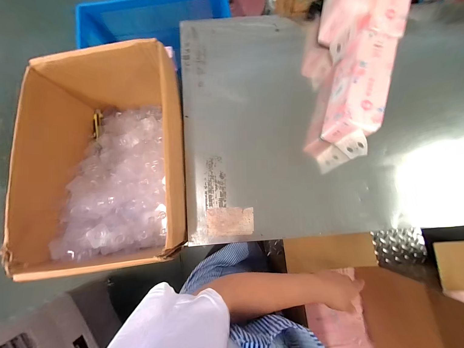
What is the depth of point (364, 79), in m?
0.480
